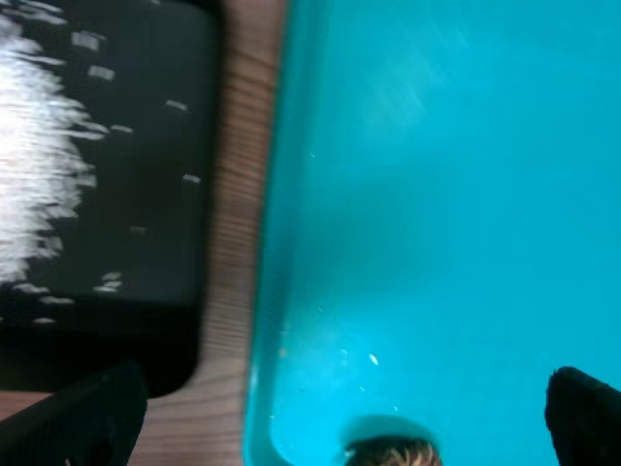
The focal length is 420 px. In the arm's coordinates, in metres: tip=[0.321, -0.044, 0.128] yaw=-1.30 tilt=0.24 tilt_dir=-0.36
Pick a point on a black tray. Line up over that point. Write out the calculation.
Black tray: at (135, 234)
Going straight down, the gripper lands at: (310, 232)
Error right in the image ≈ -0.087 m
Error up in the image ≈ 0.000 m
Image right, in the arm's axes = (cos(yaw), sin(yaw)) = (cos(-1.30), sin(-1.30)) = (0.267, -0.964)
Image up, in the arm's axes = (-sin(yaw), cos(yaw)) = (0.964, 0.267)
Move = error right * image right + error up * image up = -0.087 * (0.267, -0.964) + 0.000 * (0.964, 0.267) = (-0.023, 0.084) m
Target = tip + move = (0.321, -0.044) + (-0.023, 0.084) = (0.298, 0.040) m
Distance to move = sqrt((-0.023)^2 + 0.084^2) = 0.087 m
Lined up to begin with (within 0.02 m)? 0.087 >= 0.02, so no
